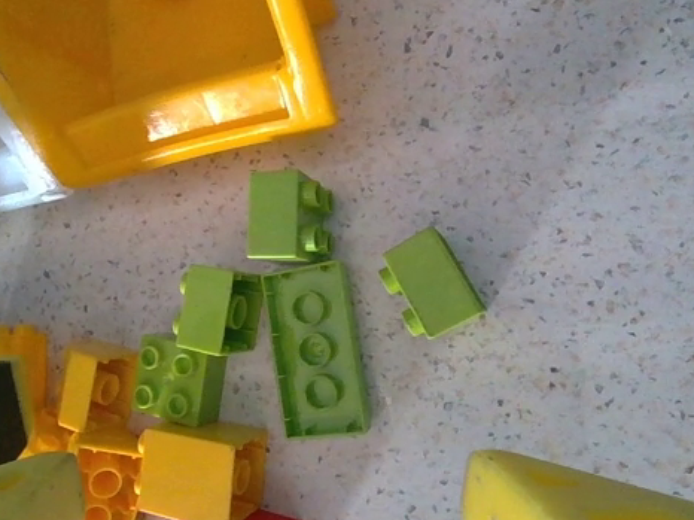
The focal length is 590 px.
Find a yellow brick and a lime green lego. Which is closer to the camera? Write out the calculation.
Yellow brick: at (203, 474), depth ≈ 21.2 cm
Lime green lego: at (425, 273), depth ≈ 18.6 cm
Compare the depths: 18.6 < 21.2
Answer: lime green lego
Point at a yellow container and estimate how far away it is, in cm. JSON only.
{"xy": [122, 76], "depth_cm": 27.2}
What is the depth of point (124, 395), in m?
0.256
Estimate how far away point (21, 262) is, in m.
0.294
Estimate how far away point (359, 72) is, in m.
0.232
